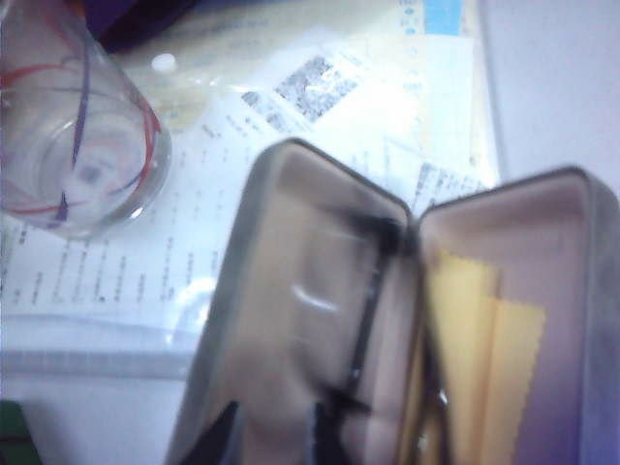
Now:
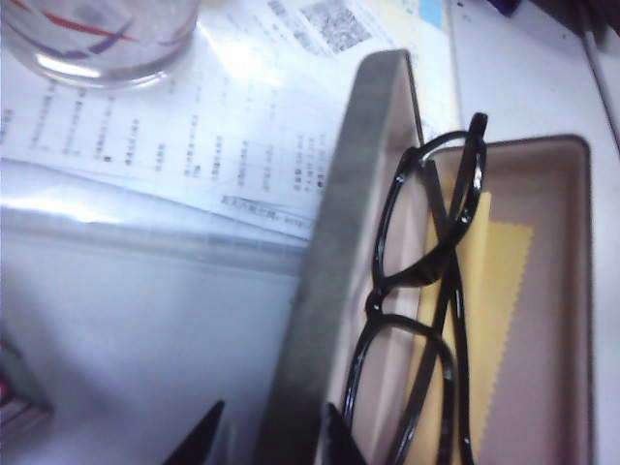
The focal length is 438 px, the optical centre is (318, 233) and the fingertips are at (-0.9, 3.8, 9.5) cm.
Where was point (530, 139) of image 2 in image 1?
[524, 178]
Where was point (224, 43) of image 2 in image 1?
[199, 155]
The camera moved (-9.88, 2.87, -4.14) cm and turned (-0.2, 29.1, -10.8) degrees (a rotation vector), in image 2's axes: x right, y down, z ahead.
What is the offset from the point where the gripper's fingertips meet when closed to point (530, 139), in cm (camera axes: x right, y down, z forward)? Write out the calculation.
Match in image 1: (524, 178)
Lens distortion: small
With the camera's turn undone = (524, 178) rotated by (0.2, -29.1, 10.8) degrees = (295, 198)
Disparity in x = 295 - 530 = -235 px
Pixels from centre = 295 - 318 = -23 px
Depth = (focal length * move right - pixels from centre * move ahead) / disparity = (438 * (-9.88) - (-23) * (-4.14)) / (-235) = (-4327.44 - 95.22) / (-235) = -4422.66 / (-235) = 18.8 cm
Right of the camera = (x - centre x) * depth / focal length = (530 - 318) * 18.8 / 438 = 9.1 cm
Down from the camera = (y - centre y) * depth / focal length = (139 - 233) * 18.8 / 438 = -4.0 cm
Offset = (right, down, depth) - fingertips = (9.1, -4.0, 18.8) - (-0.9, 3.8, 9.5) = (10.0, -7.8, 9.3) cm
Between the fingers? no
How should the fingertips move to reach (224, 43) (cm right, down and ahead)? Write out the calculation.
Match in image 1: (199, 155)
Lens distortion: small
With the camera's turn undone = (199, 155) rotated by (0.2, -29.1, 10.8) degrees = (-81, 73)
Disparity in x = -81 - 224 = -305 px
Pixels from centre = -81 - 318 = -399 px
Depth = (focal length * move right - pixels from centre * move ahead) / disparity = (438 * (-9.88) - (-399) * (-4.14)) / (-305) = (-4327.44 - 1651.86) / (-305) = -5979.3 / (-305) = 19.6 cm
Right of the camera = (x - centre x) * depth / focal length = (224 - 318) * 19.6 / 438 = -4.2 cm
Down from the camera = (y - centre y) * depth / focal length = (43 - 233) * 19.6 / 438 = -8.5 cm
Offset = (right, down, depth) - fingertips = (-4.2, -8.5, 19.6) - (-0.9, 3.8, 9.5) = (-3.3, -12.3, 10.1) cm
Between the fingers? no
